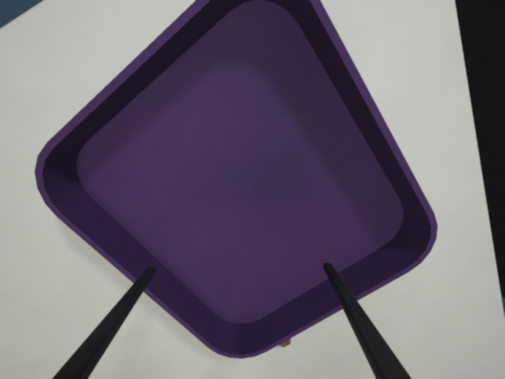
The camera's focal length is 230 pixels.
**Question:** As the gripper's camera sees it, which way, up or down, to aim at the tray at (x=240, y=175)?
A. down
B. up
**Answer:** B

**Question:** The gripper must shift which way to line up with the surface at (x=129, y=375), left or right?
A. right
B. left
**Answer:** B

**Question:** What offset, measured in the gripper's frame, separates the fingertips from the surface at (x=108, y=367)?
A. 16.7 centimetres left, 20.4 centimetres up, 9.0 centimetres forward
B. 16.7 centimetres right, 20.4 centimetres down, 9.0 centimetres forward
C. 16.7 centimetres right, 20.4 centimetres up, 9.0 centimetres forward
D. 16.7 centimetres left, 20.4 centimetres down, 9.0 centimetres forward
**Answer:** D

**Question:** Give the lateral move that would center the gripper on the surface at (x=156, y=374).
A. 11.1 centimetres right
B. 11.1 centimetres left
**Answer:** B

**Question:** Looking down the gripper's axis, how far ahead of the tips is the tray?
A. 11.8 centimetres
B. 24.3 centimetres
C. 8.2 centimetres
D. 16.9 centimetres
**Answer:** C

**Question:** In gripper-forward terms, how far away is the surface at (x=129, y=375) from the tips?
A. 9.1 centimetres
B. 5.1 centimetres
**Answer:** A

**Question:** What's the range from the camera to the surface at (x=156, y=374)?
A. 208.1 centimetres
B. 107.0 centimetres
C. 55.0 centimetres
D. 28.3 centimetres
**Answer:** D

